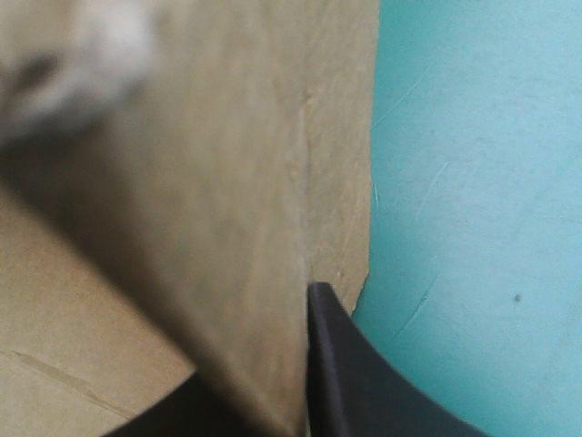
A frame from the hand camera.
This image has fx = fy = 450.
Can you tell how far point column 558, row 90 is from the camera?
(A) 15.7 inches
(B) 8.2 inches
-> B
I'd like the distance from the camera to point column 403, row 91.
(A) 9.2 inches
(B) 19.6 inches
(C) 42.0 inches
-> A
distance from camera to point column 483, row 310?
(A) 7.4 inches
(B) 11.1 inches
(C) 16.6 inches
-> A
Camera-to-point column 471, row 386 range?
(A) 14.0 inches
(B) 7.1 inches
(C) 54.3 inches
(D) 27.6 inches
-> B
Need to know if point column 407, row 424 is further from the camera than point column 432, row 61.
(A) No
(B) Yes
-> A
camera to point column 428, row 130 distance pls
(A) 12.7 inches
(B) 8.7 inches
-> B
